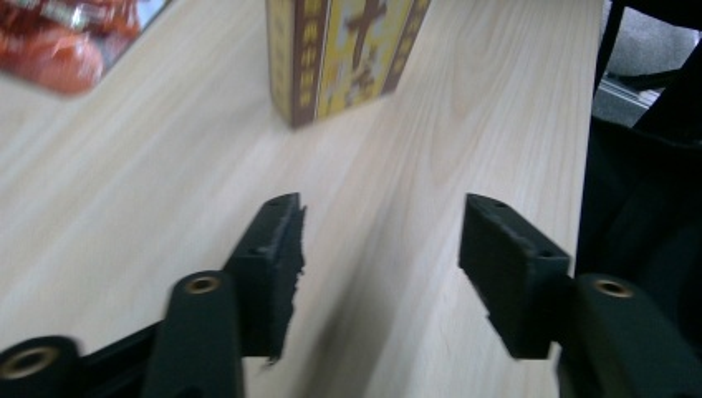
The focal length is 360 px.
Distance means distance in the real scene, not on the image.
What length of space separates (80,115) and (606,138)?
33.4cm

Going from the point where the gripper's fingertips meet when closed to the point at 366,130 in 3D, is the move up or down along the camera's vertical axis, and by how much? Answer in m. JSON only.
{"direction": "up", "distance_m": 0.039}

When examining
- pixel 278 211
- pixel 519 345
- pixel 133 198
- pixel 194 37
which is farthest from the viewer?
pixel 194 37

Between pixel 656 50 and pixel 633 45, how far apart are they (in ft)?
0.29

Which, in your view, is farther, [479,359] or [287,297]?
[479,359]

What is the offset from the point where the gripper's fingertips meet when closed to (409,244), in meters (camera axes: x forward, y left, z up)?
(0.034, -0.014, -0.012)

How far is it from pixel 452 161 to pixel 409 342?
84 millimetres

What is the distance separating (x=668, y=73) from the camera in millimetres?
1098

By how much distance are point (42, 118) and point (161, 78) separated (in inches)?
1.92

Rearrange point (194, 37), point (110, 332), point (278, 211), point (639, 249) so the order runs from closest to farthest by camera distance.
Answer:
point (278, 211) < point (110, 332) < point (194, 37) < point (639, 249)

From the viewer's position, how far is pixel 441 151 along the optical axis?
6.70 inches

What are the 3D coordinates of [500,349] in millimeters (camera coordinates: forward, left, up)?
(133, -57, -56)

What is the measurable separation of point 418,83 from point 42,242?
174 mm

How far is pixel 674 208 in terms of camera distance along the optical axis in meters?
0.23

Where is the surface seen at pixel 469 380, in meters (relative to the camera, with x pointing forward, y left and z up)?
(0.126, -0.043, -0.065)

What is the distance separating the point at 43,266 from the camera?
12.1 cm

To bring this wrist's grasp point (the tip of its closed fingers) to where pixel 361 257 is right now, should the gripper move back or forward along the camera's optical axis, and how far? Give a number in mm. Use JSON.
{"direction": "forward", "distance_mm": 28}

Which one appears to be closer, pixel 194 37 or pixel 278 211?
pixel 278 211

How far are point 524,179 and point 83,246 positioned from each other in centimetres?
18.5

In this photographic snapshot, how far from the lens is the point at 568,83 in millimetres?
208

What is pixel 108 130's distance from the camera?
14.8 centimetres

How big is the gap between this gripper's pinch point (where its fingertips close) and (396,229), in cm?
3.8

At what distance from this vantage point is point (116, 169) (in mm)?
141

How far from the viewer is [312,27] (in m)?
0.12

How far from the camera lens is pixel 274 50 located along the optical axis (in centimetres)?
14.1

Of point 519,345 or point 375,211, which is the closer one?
point 519,345

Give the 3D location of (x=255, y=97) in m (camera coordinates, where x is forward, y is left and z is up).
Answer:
(0.168, 0.044, 0.047)
